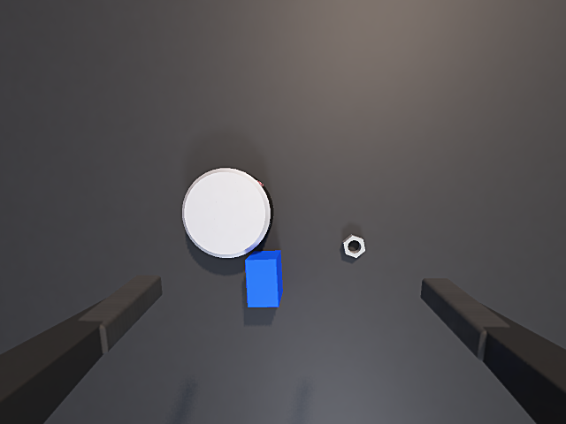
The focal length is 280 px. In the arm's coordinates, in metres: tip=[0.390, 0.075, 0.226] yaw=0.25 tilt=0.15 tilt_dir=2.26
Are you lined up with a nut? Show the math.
Nut: pixel (358, 250)
Where the gripper would land: (301, 230)
Error right in the image: about 0.056 m
Error up in the image: about -0.018 m
Image right, in the arm's axes = (cos(yaw), sin(yaw)) = (cos(0.25), sin(0.25)) = (0.969, 0.247)
Image up, in the arm's axes = (-sin(yaw), cos(yaw)) = (-0.247, 0.969)
Move = error right * image right + error up * image up = 0.056 * (0.969, 0.247) + (-0.018) * (-0.247, 0.969) = (0.059, -0.004) m
Goal = tip + move = (0.390, 0.075) + (0.059, -0.004) = (0.449, 0.071) m
Distance to move = sqrt(0.059^2 + (-0.004)^2) = 0.059 m
Lined up (within 0.02 m)? 0.059 >= 0.02, so no
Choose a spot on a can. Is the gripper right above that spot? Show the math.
Can: pixel (227, 212)
Where the gripper would land: (301, 230)
Error right in the image: about -0.068 m
Error up in the image: about 0.021 m
Image right, in the arm's axes = (cos(yaw), sin(yaw)) = (cos(0.25), sin(0.25)) = (0.969, 0.247)
Image up, in the arm's axes = (-sin(yaw), cos(yaw)) = (-0.247, 0.969)
Move = error right * image right + error up * image up = -0.068 * (0.969, 0.247) + 0.021 * (-0.247, 0.969) = (-0.071, 0.004) m
Goal = tip + move = (0.390, 0.075) + (-0.071, 0.004) = (0.319, 0.079) m
Distance to move = sqrt((-0.071)^2 + 0.004^2) = 0.071 m
Lined up (within 0.02 m)? 0.071 >= 0.02, so no
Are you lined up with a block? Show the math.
Block: pixel (263, 279)
Where the gripper would land: (301, 230)
Error right in the image: about -0.033 m
Error up in the image: about -0.039 m
Image right, in the arm's axes = (cos(yaw), sin(yaw)) = (cos(0.25), sin(0.25)) = (0.969, 0.247)
Image up, in the arm's axes = (-sin(yaw), cos(yaw)) = (-0.247, 0.969)
Move = error right * image right + error up * image up = -0.033 * (0.969, 0.247) + (-0.039) * (-0.247, 0.969) = (-0.022, -0.046) m
Goal = tip + move = (0.390, 0.075) + (-0.022, -0.046) = (0.368, 0.029) m
Distance to move = sqrt((-0.022)^2 + (-0.046)^2) = 0.051 m
Lined up (within 0.02 m)? 0.051 >= 0.02, so no
